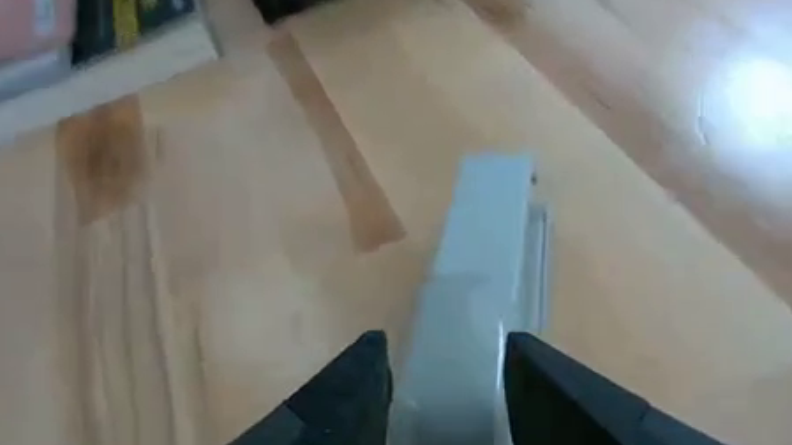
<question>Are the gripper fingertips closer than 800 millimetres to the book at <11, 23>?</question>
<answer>Yes.</answer>
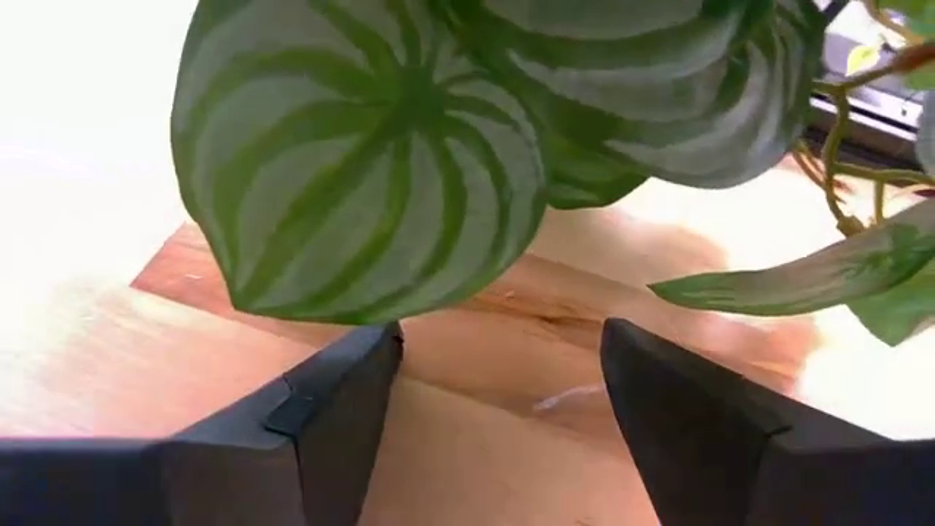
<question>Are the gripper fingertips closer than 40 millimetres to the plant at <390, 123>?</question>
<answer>No.</answer>
